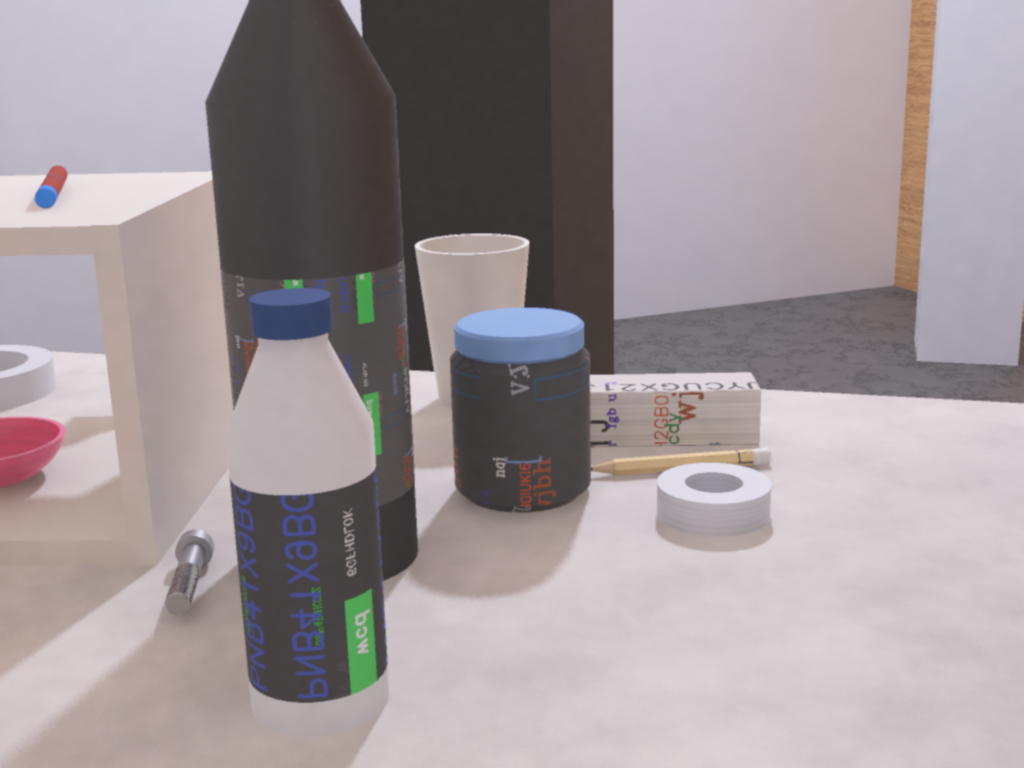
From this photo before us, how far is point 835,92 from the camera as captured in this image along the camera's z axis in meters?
4.265

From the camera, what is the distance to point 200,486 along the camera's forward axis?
2.386 ft

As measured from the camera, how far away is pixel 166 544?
665mm

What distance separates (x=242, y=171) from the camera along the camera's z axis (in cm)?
56.3

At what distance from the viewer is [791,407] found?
0.877 meters

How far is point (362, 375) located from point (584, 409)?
16.0 centimetres

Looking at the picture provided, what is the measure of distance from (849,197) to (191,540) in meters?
4.052

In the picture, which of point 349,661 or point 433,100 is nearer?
point 349,661

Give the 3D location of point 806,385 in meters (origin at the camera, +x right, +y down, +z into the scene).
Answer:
(0.793, 0.004, 3.398)

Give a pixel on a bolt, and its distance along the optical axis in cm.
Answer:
(188,569), 61.0 cm

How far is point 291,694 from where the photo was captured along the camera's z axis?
48.7 cm

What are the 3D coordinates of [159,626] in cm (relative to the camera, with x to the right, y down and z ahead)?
(-16.3, 11.2, 58.5)

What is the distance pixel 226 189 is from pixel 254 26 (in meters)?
0.073

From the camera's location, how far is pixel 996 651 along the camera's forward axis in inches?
21.36

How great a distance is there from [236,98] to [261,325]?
144 mm

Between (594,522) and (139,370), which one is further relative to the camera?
(594,522)

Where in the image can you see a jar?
(521, 409)

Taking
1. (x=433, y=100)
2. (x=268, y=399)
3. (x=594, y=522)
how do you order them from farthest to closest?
(x=433, y=100) > (x=594, y=522) > (x=268, y=399)

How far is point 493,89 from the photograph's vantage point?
2.129 m
